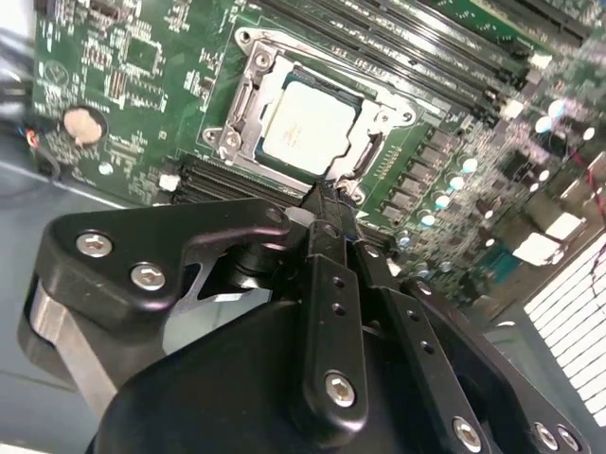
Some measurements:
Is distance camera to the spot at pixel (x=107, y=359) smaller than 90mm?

yes

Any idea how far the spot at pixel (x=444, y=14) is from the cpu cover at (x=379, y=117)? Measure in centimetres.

5.5cm

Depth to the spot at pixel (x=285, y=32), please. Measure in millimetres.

181mm

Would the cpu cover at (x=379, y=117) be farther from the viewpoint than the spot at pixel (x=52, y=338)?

yes

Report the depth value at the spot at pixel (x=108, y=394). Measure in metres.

0.061m

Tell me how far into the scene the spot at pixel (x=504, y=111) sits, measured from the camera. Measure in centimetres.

18.4cm

